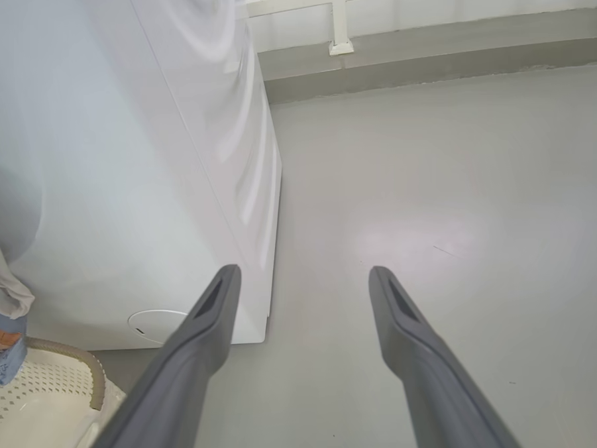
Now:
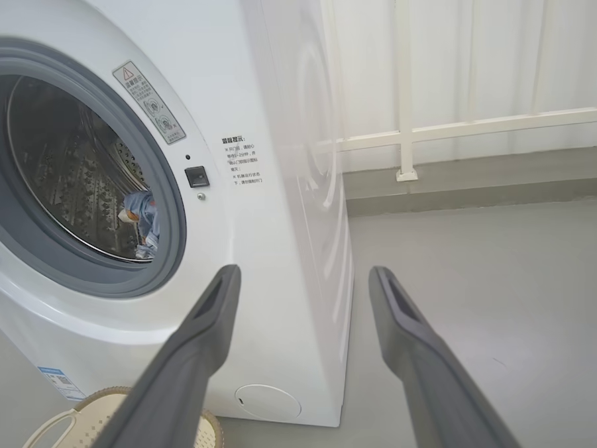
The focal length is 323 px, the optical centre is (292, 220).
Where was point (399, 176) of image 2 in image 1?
[332, 49]
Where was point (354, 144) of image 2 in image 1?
[275, 4]
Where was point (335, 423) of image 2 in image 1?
[259, 338]
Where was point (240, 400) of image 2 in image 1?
[138, 330]
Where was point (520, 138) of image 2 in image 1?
[468, 0]
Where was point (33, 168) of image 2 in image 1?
out of view
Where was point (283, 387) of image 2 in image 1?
[185, 310]
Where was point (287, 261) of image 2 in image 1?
[121, 125]
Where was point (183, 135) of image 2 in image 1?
out of view
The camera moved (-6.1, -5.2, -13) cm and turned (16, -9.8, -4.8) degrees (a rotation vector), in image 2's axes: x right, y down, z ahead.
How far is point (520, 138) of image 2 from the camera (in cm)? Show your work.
In image 1: (468, 0)
Lens distortion: too large to triangulate
Estimated depth ≈ 108.1 cm
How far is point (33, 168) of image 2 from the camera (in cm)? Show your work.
In image 1: out of view, so can't triangulate
Estimated depth ≈ 51.2 cm
